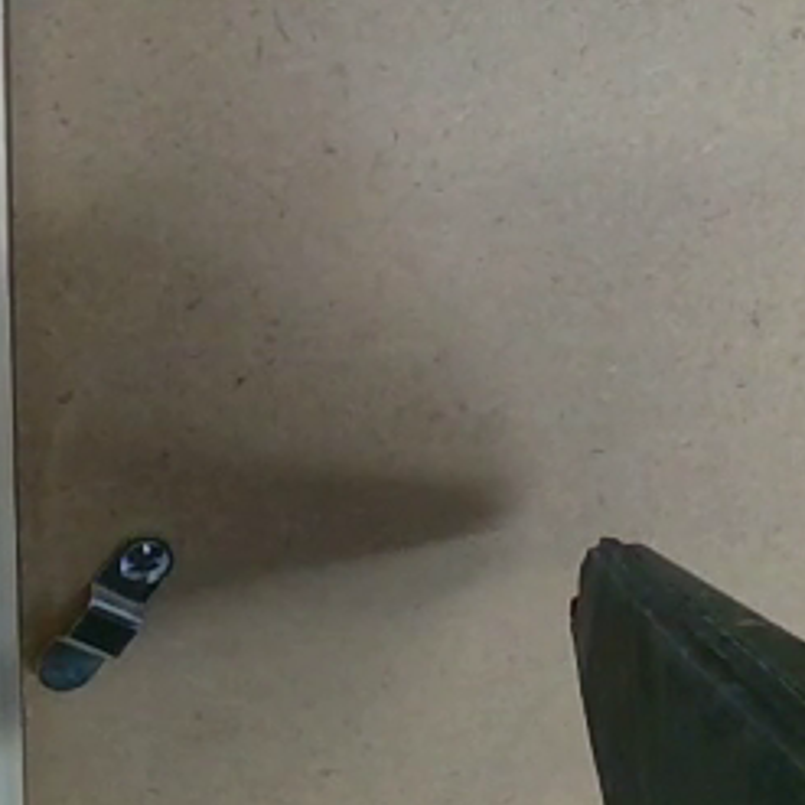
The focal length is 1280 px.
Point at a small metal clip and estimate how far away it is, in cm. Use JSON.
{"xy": [135, 571], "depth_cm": 15.5}
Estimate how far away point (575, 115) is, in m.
0.147
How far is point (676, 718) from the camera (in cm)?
11.2
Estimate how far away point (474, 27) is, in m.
0.139
